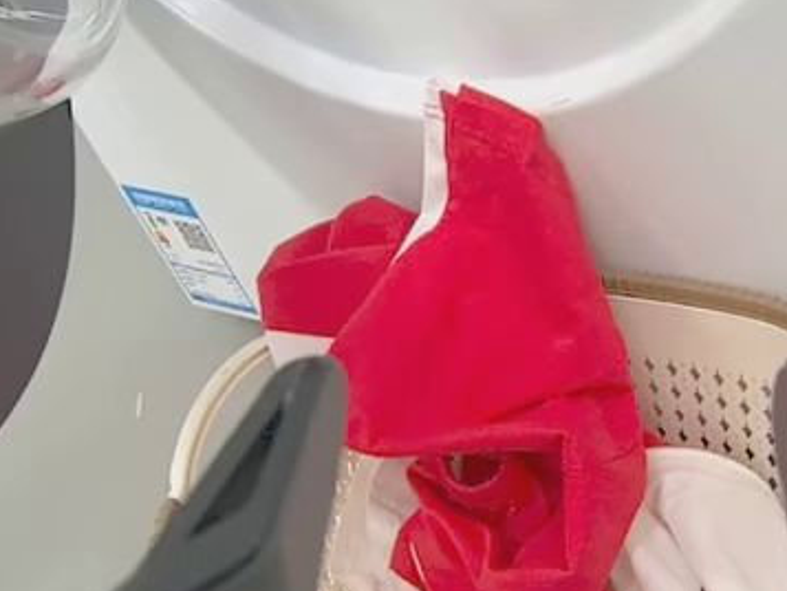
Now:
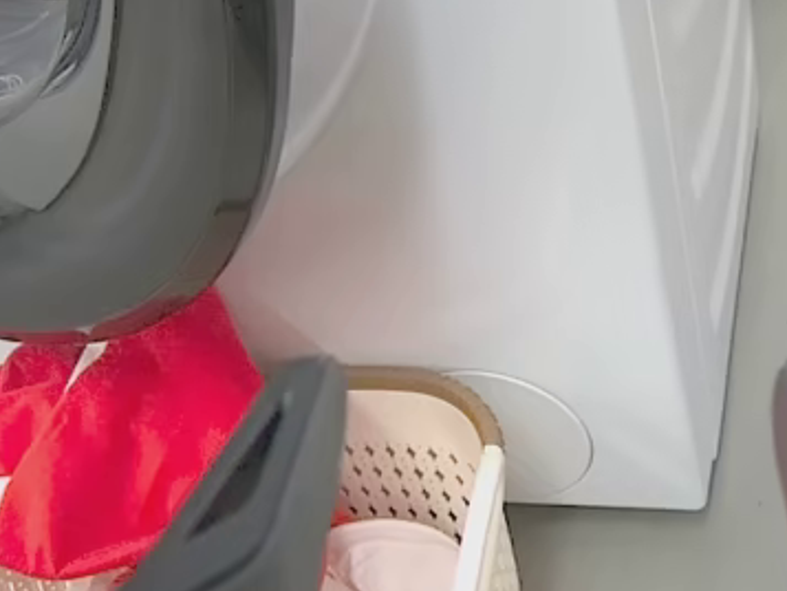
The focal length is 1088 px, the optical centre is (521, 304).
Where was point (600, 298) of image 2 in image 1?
out of view
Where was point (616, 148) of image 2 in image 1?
out of view
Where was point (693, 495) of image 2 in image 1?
out of view
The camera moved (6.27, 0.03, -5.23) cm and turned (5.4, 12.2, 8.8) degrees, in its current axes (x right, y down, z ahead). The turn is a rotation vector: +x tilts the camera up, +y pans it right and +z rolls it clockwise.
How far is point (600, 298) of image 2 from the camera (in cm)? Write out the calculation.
In image 1: out of view, so can't triangulate
Depth by eye ≈ 51.9 cm
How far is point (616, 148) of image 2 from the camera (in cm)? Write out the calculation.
In image 1: out of view, so can't triangulate
Depth by eye ≈ 46.0 cm
